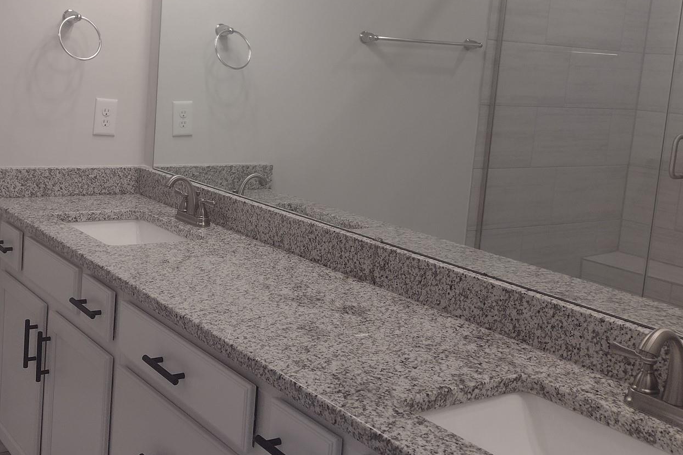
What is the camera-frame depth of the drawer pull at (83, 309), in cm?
216.2
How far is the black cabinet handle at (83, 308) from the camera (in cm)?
216.2
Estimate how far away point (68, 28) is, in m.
2.840
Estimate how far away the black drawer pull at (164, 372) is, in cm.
180.5
